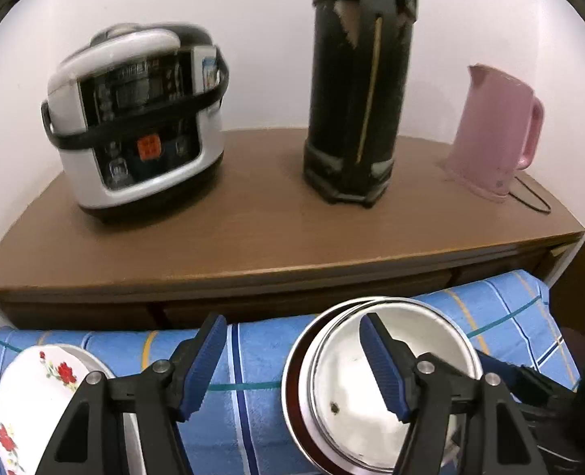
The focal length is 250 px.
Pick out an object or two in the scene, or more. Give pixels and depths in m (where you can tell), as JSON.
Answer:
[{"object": "white enamel bowl", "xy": [361, 397]}, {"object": "blue checked cloth", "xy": [249, 419], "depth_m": 0.141}, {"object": "tall black thermos", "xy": [353, 96], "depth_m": 0.189}, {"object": "pink kettle", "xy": [495, 132]}]

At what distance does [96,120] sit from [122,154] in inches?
1.71

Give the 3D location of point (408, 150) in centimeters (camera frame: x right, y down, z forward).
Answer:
(24.2, -18.5, 45.9)

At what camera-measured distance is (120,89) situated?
143mm

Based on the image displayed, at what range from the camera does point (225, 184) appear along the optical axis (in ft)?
0.98

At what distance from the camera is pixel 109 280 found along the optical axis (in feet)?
0.57

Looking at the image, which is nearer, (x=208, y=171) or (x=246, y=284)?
(x=246, y=284)

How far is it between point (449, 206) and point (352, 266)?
0.20 m

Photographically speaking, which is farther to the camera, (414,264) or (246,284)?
(414,264)

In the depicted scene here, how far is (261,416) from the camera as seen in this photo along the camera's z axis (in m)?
0.14

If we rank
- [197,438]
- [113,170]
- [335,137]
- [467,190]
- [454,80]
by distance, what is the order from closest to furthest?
[197,438] → [113,170] → [335,137] → [467,190] → [454,80]

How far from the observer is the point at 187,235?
224 millimetres

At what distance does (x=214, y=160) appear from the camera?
25.8 cm

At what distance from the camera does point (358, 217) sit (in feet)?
0.84

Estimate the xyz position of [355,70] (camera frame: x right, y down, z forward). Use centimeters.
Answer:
(5.3, -14.4, 17.2)

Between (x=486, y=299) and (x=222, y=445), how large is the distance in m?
0.32

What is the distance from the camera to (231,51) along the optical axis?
37.9 centimetres

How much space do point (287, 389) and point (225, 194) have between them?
226 mm
